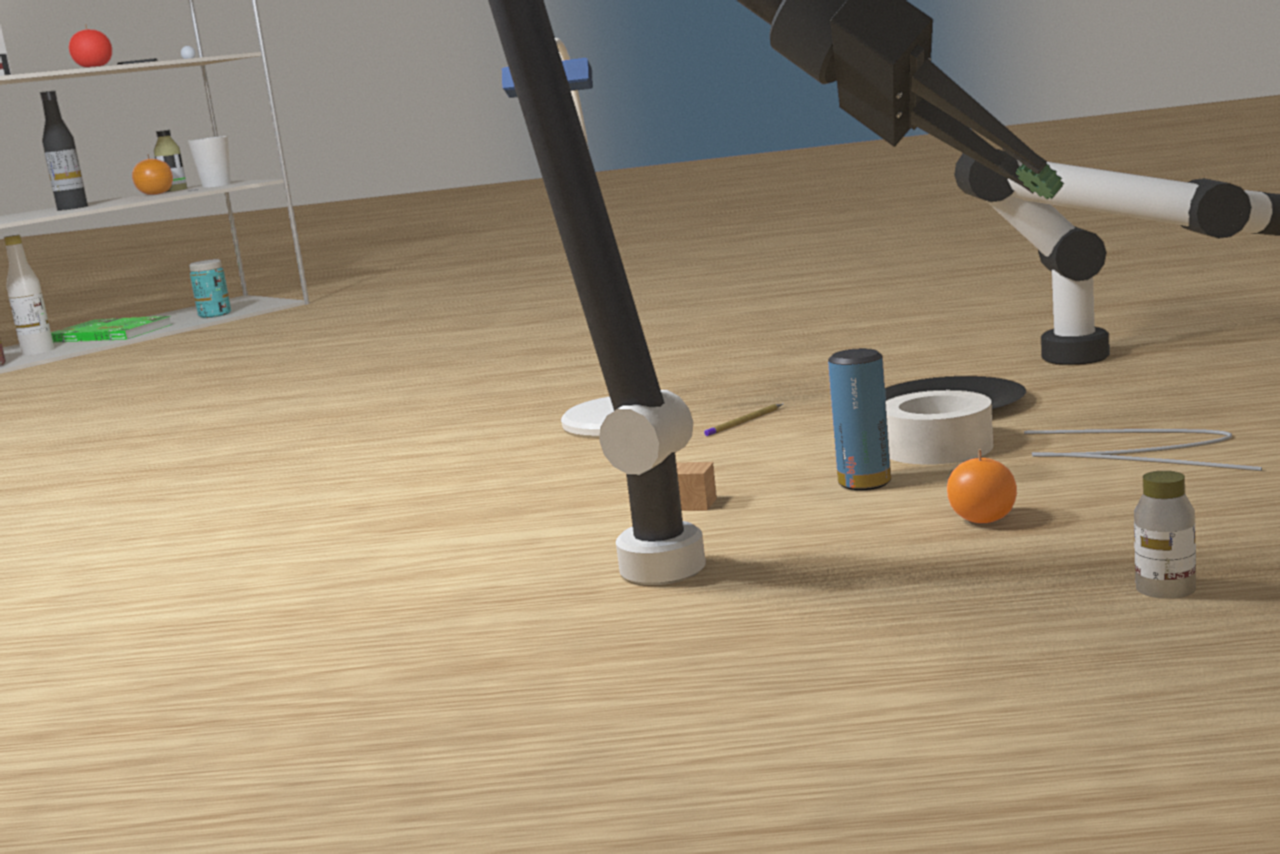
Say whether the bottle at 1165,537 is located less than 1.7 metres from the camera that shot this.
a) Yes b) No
a)
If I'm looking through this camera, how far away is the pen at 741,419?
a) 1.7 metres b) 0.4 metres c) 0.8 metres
a)
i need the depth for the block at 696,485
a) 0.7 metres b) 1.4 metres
b)
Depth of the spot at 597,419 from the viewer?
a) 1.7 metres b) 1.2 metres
a)
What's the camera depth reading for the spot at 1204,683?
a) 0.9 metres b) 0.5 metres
a)
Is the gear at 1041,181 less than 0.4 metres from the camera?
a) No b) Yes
a)
